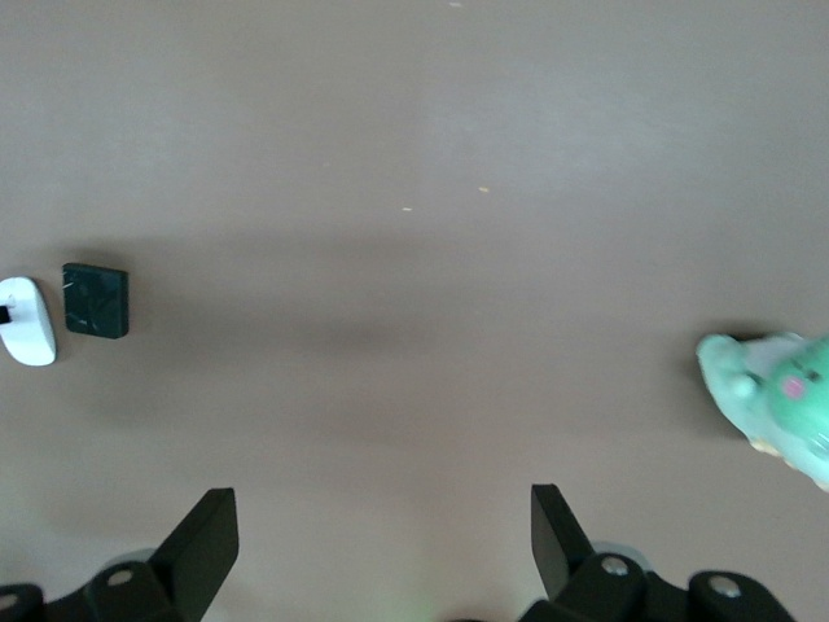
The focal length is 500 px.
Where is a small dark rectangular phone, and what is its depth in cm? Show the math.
Location: (96, 292)
Opposite edges: (95, 267), (95, 336)
Size in pixels = 336 - 267 = 69 px
Physical size ~ 8.5 cm
Distance from the camera = focal length * physical size / size in pixels = 500 * 8.5 / 69 = 61.6 cm
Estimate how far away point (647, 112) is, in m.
0.490
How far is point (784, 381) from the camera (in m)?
0.411
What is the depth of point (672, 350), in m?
0.547
